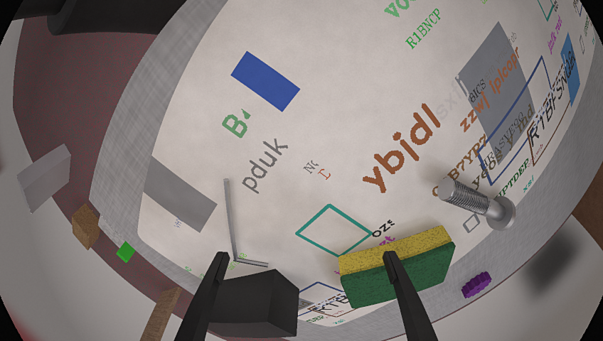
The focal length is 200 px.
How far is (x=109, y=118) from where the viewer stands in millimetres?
996

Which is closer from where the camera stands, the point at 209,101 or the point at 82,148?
the point at 209,101

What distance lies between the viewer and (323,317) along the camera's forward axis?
0.23 m

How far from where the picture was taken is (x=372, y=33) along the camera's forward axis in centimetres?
8.2

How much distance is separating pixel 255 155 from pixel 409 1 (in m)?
0.13

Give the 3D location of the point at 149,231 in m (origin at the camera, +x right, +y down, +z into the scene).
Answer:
(-0.156, 0.063, 0.162)

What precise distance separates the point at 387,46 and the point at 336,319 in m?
0.31

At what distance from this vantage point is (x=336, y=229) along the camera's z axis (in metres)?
0.14

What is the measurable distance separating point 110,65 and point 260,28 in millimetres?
1615

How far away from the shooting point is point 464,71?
8.4cm

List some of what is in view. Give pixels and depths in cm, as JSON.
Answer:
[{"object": "bolt", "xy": [478, 203], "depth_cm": 10.2}, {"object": "gear", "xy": [476, 284], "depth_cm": 18.6}, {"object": "sponge", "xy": [416, 257], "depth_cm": 12.4}, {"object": "hex key", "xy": [232, 229], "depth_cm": 14.3}, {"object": "block", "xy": [256, 307], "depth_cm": 13.9}]

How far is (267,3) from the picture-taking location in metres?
0.08

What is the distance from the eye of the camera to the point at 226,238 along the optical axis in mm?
154

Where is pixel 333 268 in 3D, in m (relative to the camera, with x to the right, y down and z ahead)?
(0.029, 0.088, 0.166)

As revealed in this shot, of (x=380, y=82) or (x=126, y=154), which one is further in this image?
(x=126, y=154)

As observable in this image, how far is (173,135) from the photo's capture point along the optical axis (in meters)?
0.11

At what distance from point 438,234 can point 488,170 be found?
2.65 inches
